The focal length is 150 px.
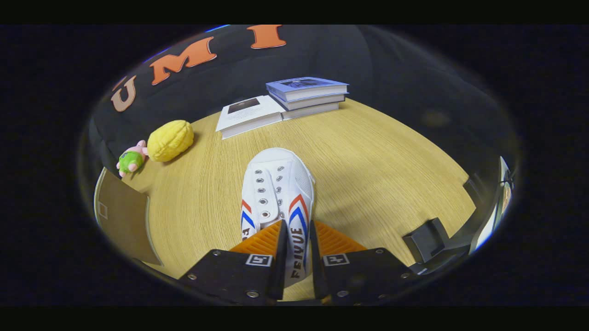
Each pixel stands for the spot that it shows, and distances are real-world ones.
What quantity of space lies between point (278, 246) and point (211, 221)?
14.6 cm

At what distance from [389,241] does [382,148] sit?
188mm

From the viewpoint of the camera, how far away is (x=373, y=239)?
144 mm

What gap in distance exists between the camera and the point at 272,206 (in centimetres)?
14.4

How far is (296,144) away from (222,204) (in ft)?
0.586

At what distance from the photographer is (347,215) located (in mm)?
173

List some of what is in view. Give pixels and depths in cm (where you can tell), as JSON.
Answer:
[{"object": "small pink-and-green toy", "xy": [130, 158]}, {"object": "white sneaker", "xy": [276, 189], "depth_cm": 15.9}, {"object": "yellow plush", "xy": [170, 140]}, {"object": "black block", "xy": [426, 236]}, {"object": "wooden table", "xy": [377, 174], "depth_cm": 21.0}, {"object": "flat white book", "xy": [249, 115], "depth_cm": 34.8}]

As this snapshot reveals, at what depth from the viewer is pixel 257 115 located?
342 millimetres

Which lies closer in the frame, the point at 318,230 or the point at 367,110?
the point at 318,230

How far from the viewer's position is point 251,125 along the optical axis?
1.137 feet

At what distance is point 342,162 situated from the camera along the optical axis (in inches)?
9.26

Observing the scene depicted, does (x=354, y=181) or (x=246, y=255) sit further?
(x=354, y=181)

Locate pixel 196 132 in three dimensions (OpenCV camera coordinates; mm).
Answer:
(-351, -154, 411)

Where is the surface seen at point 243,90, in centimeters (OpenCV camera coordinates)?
(-27.9, -45.6, 60.5)

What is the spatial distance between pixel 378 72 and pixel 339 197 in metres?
0.887

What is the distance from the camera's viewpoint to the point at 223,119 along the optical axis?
36.1cm

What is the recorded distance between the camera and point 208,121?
463 millimetres

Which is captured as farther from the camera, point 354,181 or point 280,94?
point 280,94
